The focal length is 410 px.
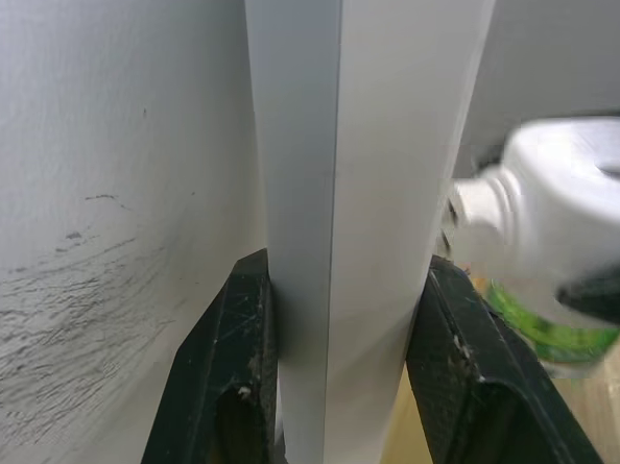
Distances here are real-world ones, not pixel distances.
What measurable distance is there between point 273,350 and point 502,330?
0.128 feet

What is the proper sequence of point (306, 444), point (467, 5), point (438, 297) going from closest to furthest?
point (467, 5), point (438, 297), point (306, 444)

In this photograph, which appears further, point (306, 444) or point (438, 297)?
point (306, 444)

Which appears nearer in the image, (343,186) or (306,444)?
(343,186)

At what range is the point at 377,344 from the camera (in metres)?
0.077

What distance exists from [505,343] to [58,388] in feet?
0.298

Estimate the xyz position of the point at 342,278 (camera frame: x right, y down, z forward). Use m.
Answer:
(0.005, 0.008, 0.067)

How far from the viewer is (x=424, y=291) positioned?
2.96 inches

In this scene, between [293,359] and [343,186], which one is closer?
[343,186]

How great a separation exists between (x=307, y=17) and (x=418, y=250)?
0.126ft

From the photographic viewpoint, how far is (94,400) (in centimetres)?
10.0

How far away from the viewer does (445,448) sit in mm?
66

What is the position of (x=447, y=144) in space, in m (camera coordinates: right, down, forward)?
(0.020, -0.013, 0.059)

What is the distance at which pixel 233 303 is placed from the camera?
69 mm

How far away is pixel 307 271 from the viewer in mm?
68

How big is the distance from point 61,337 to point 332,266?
62mm

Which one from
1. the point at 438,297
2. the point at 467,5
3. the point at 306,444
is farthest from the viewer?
the point at 306,444

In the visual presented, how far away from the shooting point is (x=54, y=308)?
0.270ft

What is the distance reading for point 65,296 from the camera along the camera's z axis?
0.084 metres

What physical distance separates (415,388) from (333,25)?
6.4cm

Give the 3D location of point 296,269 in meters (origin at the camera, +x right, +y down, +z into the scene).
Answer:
(-0.002, 0.006, 0.069)

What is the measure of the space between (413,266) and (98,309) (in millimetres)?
71

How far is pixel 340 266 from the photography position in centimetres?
6.6
